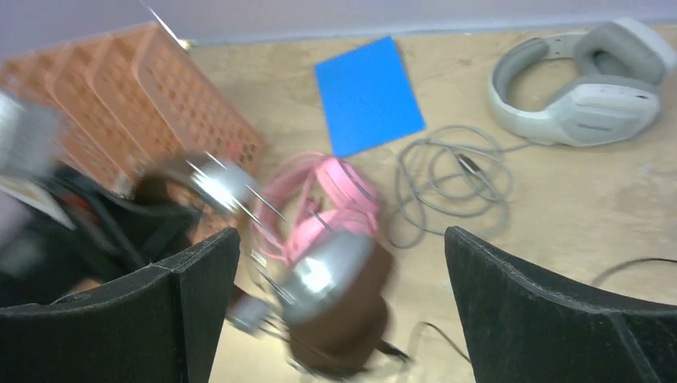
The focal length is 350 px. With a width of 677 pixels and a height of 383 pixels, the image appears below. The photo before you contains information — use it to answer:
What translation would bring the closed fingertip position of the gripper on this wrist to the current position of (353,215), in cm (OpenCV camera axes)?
(1.2, 0.7, 28.9)

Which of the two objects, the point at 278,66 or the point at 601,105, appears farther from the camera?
the point at 278,66

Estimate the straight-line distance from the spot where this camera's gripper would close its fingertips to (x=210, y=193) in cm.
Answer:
10.2

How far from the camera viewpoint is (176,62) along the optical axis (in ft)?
1.521

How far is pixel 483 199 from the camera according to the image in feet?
1.584

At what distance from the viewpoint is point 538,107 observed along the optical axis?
513 millimetres

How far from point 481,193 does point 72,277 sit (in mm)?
458

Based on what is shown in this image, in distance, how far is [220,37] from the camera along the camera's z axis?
86.6cm

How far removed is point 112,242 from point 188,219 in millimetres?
76

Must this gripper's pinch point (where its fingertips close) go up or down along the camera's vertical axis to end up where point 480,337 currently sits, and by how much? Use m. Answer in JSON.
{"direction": "down", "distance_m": 0.030}

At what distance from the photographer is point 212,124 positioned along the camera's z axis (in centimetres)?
53.0

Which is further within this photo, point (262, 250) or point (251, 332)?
point (262, 250)

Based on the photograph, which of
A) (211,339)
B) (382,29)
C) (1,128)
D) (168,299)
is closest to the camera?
(168,299)

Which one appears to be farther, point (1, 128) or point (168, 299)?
point (1, 128)

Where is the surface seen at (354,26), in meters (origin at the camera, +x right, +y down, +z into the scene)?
(0.020, -0.355, 0.717)

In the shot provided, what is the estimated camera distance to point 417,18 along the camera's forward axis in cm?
65.3

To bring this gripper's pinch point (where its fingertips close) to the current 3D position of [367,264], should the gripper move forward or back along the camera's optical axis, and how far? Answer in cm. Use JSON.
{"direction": "forward", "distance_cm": 6.4}

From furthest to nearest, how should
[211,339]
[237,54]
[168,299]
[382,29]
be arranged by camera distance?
[237,54]
[382,29]
[211,339]
[168,299]

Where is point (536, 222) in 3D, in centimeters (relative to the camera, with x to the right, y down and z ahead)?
(24.9, 3.2, 44.7)

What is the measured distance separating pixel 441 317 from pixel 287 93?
0.510 meters

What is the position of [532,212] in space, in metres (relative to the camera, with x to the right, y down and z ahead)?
(0.246, 0.020, 0.454)

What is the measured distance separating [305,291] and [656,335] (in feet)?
0.546

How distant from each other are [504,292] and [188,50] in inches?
39.83

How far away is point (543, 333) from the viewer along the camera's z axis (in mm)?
76

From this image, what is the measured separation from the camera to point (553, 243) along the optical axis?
43.0 centimetres

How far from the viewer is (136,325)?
0.248 feet

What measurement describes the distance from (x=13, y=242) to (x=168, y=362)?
193 millimetres
